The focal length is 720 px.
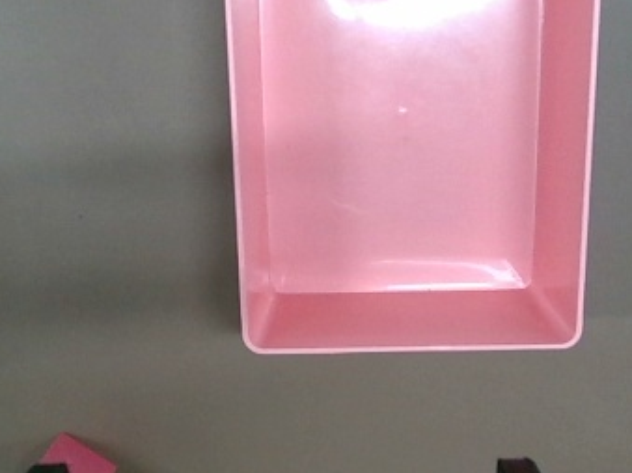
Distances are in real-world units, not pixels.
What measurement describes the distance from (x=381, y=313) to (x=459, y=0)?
250 millimetres

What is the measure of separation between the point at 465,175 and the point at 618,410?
0.830ft

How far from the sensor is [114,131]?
58.2 centimetres

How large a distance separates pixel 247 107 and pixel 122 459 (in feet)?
1.153

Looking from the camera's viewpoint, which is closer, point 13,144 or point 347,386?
point 13,144

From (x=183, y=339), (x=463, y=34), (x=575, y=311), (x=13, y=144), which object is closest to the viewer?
(x=575, y=311)

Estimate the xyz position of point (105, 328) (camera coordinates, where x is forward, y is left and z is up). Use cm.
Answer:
(62.8, 18.1, -7.9)

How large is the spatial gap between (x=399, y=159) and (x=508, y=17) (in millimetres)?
137

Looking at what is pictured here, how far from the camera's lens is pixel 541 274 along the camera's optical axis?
57.6 cm

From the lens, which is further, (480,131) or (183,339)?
(183,339)

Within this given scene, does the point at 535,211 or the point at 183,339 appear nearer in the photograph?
the point at 535,211

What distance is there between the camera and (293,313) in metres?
0.576

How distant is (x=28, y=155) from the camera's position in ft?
1.935

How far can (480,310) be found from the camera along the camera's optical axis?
0.568 meters

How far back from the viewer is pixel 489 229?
1.938ft

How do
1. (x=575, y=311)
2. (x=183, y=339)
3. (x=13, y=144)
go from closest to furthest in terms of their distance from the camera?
(x=575, y=311) → (x=13, y=144) → (x=183, y=339)

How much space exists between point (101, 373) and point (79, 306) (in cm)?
6.4

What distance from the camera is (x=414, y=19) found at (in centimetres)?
54.8

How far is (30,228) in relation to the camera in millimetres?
607

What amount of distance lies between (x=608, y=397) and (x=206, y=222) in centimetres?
37.9

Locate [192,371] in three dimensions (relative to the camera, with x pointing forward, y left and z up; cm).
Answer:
(63.5, 10.7, -11.7)

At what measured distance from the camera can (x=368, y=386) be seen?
633mm

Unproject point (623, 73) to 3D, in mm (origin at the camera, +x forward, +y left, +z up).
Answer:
(552, -241, 128)
